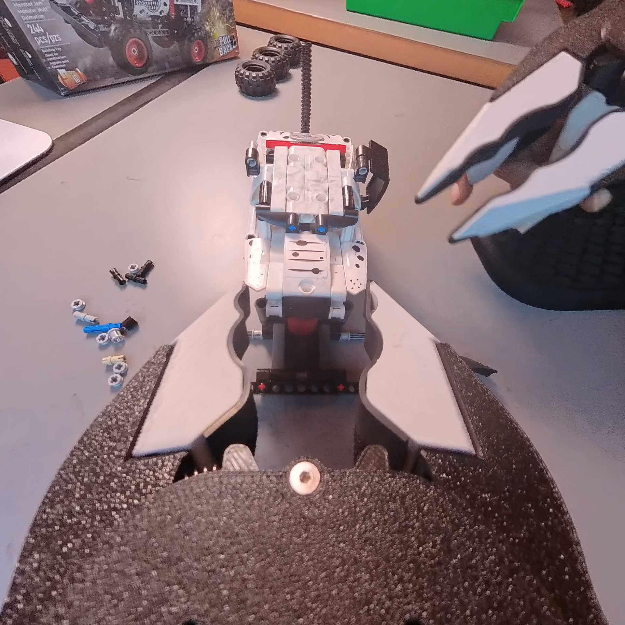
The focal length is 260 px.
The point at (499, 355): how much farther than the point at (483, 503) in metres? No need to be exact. 0.15 m
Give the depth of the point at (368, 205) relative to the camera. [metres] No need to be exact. 0.17 m
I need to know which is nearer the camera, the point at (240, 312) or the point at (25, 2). the point at (240, 312)
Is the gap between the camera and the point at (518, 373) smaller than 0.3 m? yes
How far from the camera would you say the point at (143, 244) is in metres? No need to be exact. 0.23 m
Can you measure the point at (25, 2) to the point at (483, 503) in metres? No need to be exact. 0.53 m
